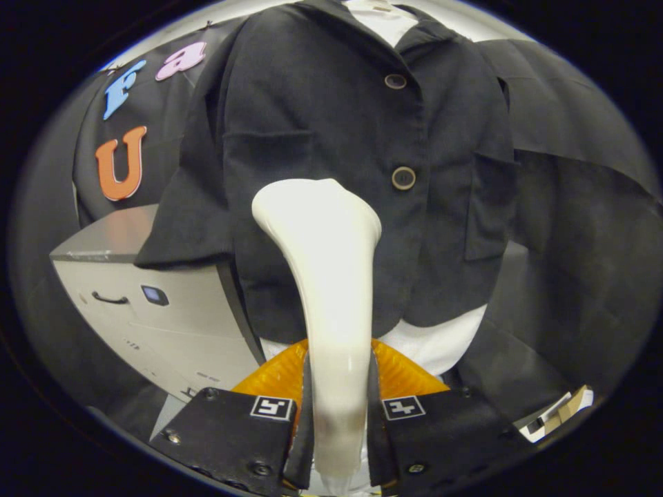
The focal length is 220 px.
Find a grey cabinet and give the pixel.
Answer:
[151,304]

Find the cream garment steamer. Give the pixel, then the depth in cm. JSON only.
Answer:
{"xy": [327, 276], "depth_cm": 12.0}

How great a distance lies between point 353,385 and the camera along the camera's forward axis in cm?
9.3

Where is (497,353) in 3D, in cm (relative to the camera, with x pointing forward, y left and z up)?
(66.3, -72.9, -53.4)

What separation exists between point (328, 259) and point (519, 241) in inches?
33.99

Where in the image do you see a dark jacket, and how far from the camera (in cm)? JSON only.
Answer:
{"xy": [337, 138], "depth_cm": 16.4}

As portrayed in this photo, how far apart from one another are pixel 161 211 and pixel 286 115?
0.602 feet

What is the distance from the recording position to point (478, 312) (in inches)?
9.99

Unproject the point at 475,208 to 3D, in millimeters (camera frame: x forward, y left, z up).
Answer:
(206, -160, 53)

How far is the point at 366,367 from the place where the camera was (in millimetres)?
101

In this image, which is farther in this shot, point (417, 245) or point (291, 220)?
point (417, 245)

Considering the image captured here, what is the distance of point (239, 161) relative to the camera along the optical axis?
6.28 inches

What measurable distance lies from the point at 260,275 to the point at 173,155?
1.860 ft

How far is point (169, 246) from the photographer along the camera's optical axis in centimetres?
18.8

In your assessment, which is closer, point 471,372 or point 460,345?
point 460,345

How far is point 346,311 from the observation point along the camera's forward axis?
0.373 feet

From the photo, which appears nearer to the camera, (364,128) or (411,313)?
(364,128)

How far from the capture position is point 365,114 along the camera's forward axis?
0.160m

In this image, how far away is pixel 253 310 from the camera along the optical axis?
214 millimetres

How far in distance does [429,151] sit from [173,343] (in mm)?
476

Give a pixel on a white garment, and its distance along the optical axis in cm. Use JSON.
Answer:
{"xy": [440, 342], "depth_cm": 25.4}
